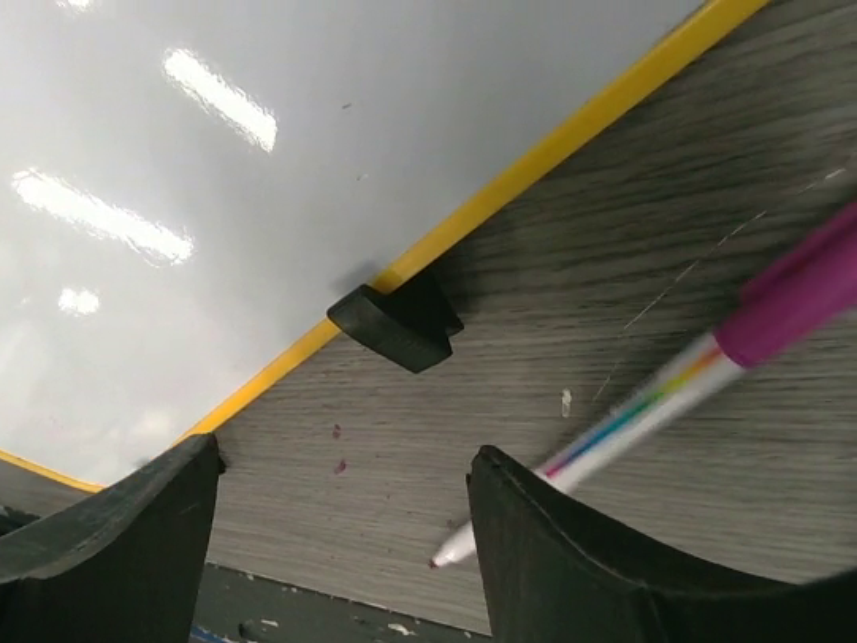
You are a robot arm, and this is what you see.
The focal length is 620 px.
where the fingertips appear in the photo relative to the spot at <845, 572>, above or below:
above
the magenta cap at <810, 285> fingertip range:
10.3 cm
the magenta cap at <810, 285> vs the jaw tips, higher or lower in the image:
higher
